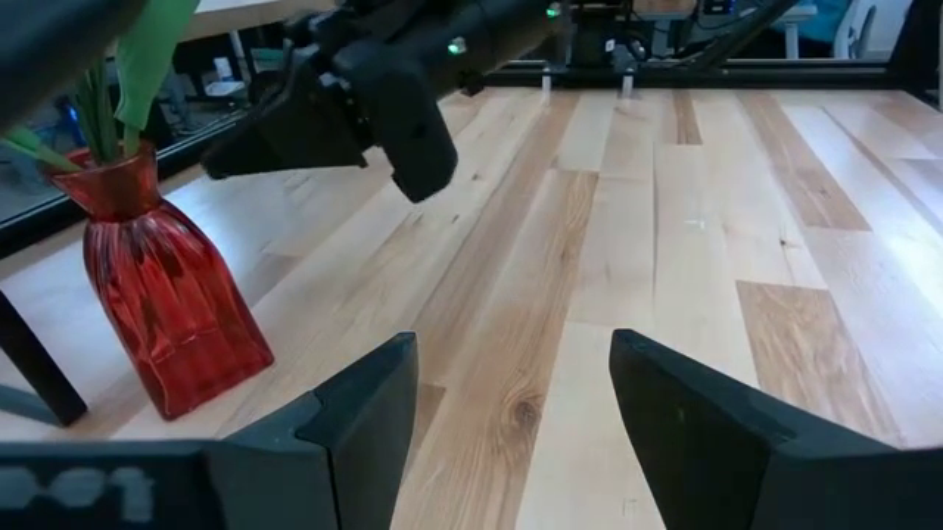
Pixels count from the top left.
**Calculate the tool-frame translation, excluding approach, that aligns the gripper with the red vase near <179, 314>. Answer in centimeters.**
left: 13.3, down: 2.9

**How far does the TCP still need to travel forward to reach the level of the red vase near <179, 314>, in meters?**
0.081

